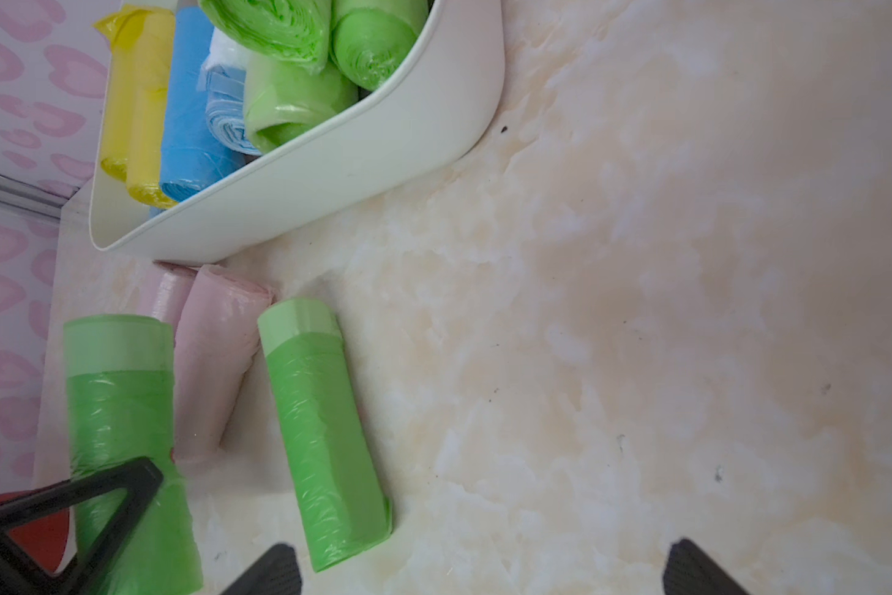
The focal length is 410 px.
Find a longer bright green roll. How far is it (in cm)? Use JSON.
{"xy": [269, 2], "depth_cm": 18.3}
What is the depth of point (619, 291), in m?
0.196
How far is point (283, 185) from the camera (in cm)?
24.8
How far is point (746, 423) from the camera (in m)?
0.164
